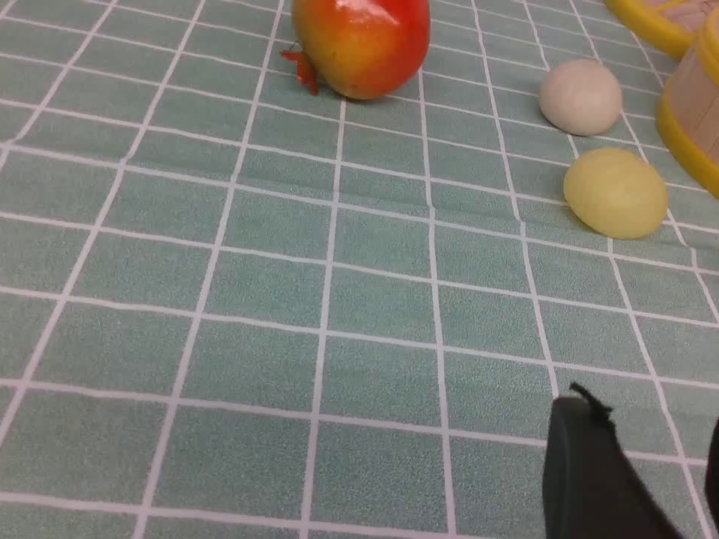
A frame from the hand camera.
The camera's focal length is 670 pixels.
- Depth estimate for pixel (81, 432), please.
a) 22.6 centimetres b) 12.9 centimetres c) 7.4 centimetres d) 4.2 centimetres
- a
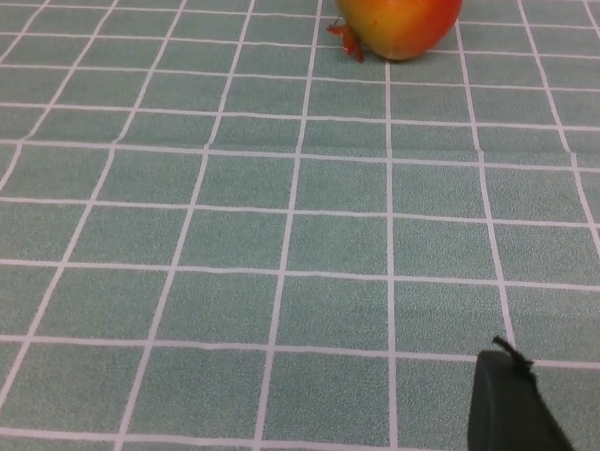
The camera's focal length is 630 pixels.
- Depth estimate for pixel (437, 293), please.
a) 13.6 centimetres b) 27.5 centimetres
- b
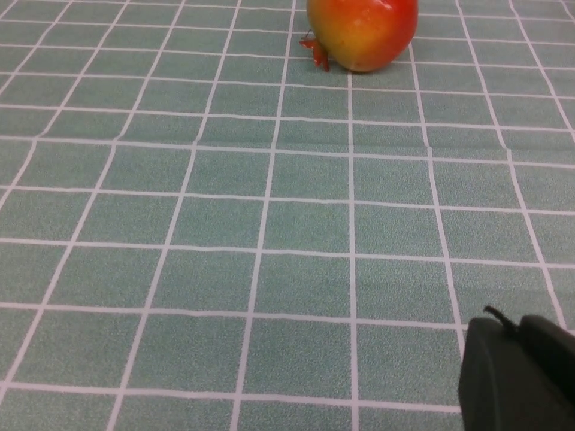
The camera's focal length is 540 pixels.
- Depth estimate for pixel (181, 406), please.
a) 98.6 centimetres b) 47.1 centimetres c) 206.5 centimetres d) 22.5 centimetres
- d
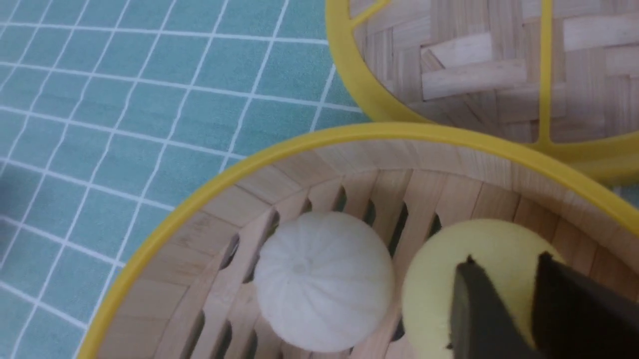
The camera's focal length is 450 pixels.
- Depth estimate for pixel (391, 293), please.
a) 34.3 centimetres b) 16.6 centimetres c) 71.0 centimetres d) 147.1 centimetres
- b
